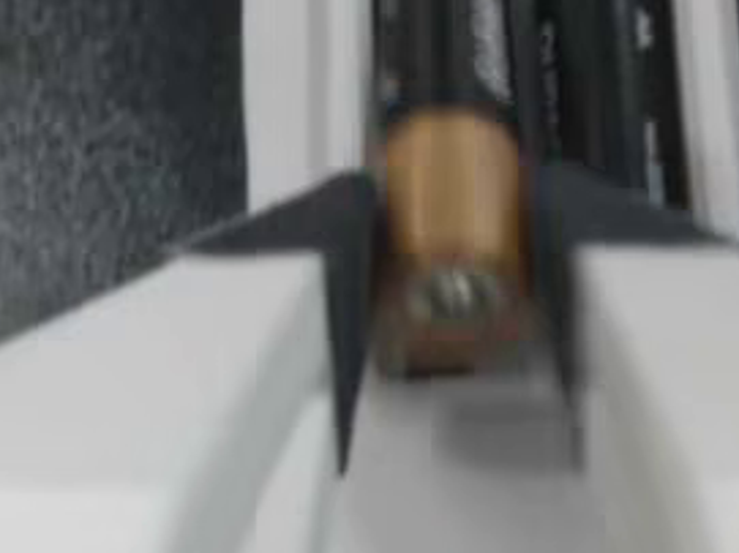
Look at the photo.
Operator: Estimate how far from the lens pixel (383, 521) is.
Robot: Roughly 16.6 cm.
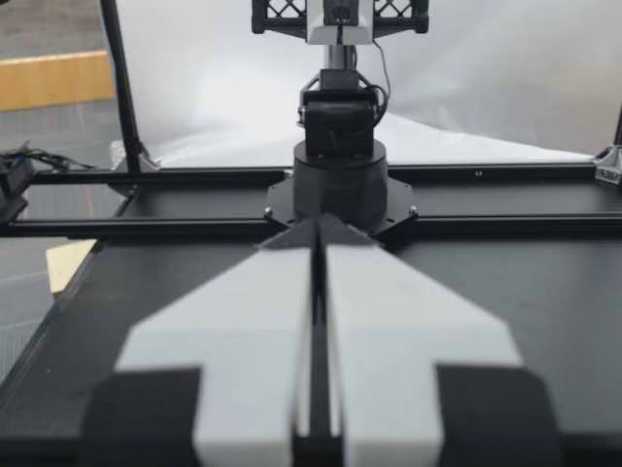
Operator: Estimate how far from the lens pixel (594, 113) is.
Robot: Roughly 101.9 cm.
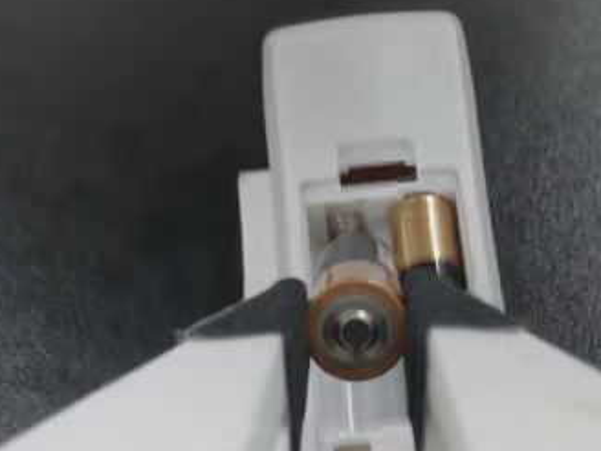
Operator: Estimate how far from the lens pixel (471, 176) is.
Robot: Roughly 23.6 cm.
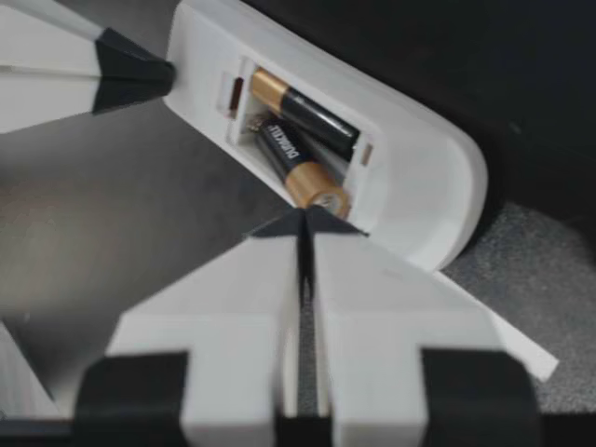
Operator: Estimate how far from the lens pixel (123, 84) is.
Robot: Roughly 21.0 cm.
